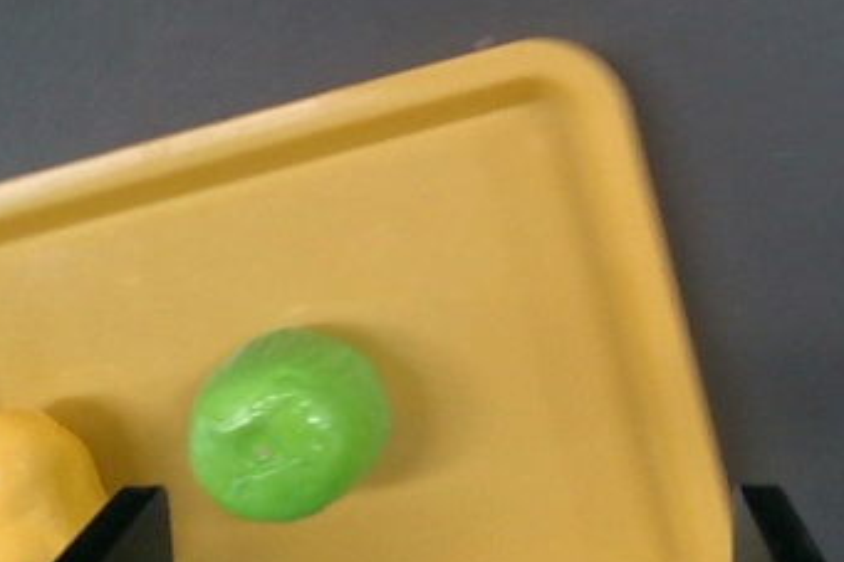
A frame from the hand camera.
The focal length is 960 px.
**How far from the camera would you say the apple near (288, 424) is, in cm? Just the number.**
35.1

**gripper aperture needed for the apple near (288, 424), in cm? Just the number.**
7.7

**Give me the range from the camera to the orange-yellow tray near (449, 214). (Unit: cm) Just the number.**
41.0

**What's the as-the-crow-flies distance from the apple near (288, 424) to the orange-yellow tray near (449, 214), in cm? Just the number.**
11.1

